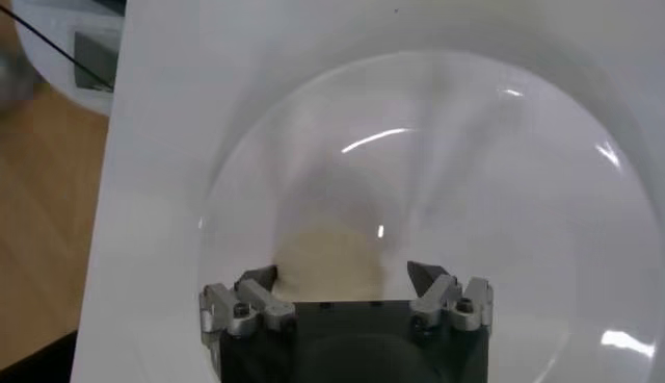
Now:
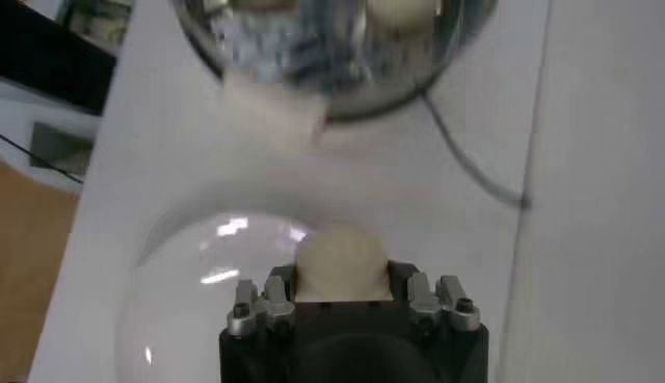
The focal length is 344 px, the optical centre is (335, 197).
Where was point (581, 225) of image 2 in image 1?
out of view
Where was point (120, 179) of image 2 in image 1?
[179, 17]
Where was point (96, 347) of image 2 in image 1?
[168, 294]
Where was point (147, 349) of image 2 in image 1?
hidden
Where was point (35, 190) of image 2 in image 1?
[91, 126]
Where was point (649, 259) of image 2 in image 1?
out of view
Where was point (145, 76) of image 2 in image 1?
out of view
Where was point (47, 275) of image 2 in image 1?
hidden
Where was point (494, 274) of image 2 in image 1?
out of view
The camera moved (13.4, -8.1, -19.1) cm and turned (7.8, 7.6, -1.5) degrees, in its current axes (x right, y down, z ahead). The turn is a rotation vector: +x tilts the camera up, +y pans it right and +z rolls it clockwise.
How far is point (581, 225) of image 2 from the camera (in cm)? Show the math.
Same point in image 1: out of view, so can't triangulate
Depth ≈ 39.9 cm
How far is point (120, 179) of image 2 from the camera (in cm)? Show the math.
Same point in image 1: (179, 17)
Lens distortion: small
Without the rotation = (179, 17) rotated by (-7.8, -7.6, 1.5) degrees = (136, 58)
Shift in y = 58 - 179 = -121 px
Pixels from centre = 58 - 197 = -139 px
Depth = (focal length * move down - pixels from centre * move ahead) / shift = (344 * (-8.1) - (-139) * (-19.1)) / (-121) = (-2786.4 - 2654.9) / (-121) = -5441.3 / (-121) = 45.0 cm
